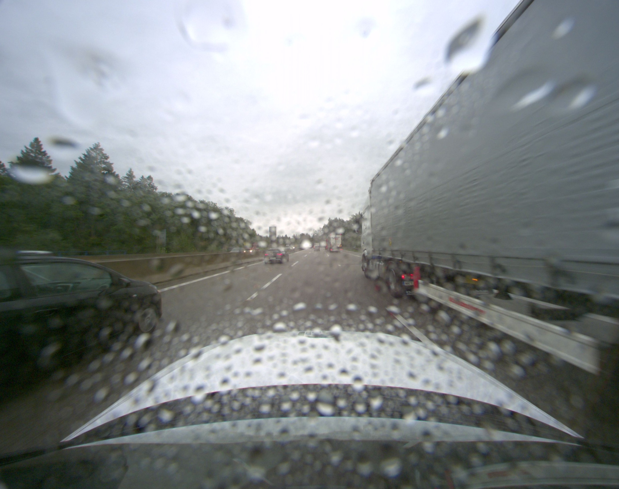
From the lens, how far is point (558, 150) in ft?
6.72

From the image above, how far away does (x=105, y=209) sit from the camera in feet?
175

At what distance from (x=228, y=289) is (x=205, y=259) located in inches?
242

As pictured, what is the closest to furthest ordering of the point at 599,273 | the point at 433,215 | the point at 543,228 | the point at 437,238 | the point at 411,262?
1. the point at 599,273
2. the point at 543,228
3. the point at 437,238
4. the point at 433,215
5. the point at 411,262

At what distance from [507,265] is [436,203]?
1.93 meters

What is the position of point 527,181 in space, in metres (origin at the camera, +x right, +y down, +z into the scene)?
(2.13, -0.60, 2.32)

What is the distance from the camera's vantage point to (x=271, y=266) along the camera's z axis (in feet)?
60.6

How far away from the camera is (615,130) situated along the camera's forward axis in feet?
5.34

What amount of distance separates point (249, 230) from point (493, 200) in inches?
2554

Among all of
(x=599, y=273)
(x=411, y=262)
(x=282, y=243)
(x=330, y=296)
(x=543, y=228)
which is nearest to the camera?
(x=599, y=273)

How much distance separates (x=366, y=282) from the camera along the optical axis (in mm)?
9258

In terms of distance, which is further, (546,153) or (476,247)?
(476,247)

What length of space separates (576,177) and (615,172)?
11.5 inches

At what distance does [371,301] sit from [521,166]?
4385 millimetres

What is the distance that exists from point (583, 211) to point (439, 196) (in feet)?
7.87

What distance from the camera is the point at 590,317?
176 cm

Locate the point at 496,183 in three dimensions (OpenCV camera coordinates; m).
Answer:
(2.17, -0.70, 2.75)

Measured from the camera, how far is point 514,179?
2521 millimetres

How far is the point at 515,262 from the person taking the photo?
8.33 feet

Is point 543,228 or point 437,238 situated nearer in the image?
point 543,228

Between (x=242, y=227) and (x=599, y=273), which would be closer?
(x=599, y=273)

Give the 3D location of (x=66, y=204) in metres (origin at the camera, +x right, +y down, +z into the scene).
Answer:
(-59.03, -9.06, 55.40)

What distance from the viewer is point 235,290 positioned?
26.5 ft
